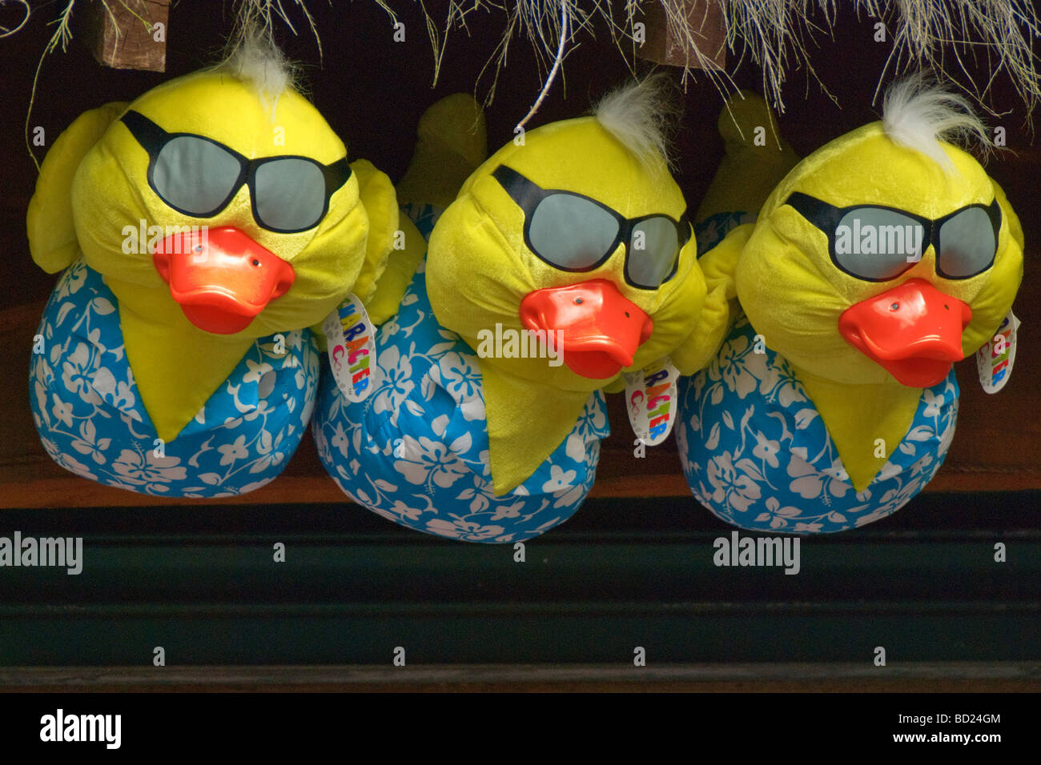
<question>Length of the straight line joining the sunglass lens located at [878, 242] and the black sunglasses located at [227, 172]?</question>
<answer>41.2 cm</answer>
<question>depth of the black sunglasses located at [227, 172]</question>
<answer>103.9 cm</answer>
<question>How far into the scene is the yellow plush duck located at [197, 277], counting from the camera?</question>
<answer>102.0 cm</answer>
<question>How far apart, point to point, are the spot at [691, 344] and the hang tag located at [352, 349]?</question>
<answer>22.9 cm</answer>
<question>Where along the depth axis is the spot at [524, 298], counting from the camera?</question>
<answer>107.8 cm</answer>
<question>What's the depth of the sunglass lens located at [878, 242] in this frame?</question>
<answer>108.7 cm</answer>
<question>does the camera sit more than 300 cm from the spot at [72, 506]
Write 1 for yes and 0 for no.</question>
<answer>0</answer>
